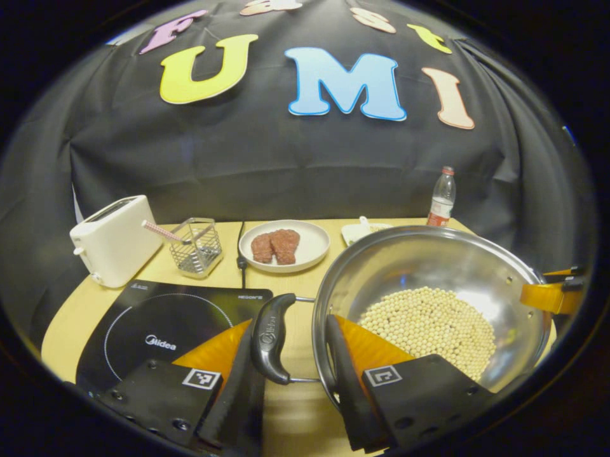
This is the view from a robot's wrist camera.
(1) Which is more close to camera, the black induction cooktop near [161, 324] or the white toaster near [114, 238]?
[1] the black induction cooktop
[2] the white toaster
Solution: [1]
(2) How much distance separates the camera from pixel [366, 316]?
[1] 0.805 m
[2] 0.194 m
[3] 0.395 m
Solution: [2]
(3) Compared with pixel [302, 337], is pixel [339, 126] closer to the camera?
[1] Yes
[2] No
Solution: [2]
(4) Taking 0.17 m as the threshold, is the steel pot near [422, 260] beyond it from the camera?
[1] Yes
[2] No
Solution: [1]
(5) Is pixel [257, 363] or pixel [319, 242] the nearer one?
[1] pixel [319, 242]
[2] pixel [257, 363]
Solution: [2]
